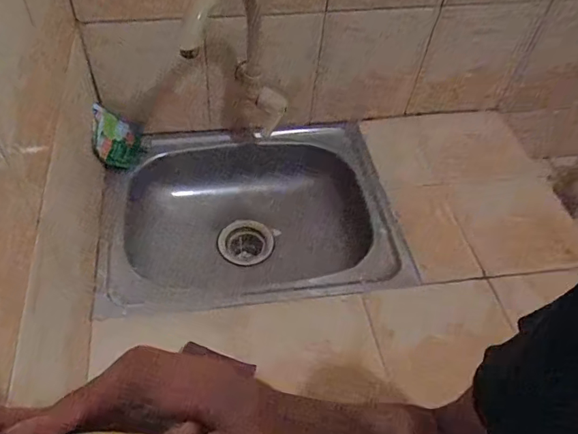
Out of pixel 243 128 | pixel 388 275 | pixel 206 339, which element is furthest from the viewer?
pixel 243 128

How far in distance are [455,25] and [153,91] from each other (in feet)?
1.818

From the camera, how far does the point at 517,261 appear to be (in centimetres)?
80.4

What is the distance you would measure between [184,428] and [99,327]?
506 mm

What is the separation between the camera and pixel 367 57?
95.4 centimetres

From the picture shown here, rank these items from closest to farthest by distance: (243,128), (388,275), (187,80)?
(388,275), (187,80), (243,128)

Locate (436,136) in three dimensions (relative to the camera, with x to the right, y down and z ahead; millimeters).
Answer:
(297, -164, 1027)

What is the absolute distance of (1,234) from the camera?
419mm

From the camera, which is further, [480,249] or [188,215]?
[188,215]

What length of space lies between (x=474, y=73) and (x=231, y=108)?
1.502ft

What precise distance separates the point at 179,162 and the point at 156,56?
20.3 centimetres

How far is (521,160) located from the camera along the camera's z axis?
1108mm

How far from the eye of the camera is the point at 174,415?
242 millimetres

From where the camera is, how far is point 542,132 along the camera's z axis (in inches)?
42.63

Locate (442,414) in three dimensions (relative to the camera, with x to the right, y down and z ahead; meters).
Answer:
(0.134, 0.173, 0.445)

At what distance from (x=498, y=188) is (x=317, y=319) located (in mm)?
423

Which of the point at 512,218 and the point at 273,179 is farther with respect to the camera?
the point at 273,179

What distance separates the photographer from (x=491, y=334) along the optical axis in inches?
27.88

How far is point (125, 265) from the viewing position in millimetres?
764

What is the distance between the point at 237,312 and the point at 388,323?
21.8 centimetres

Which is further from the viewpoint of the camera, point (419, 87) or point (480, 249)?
point (419, 87)

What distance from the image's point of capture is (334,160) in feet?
3.144

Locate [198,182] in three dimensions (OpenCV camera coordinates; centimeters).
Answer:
(-17.9, -6.8, 95.8)
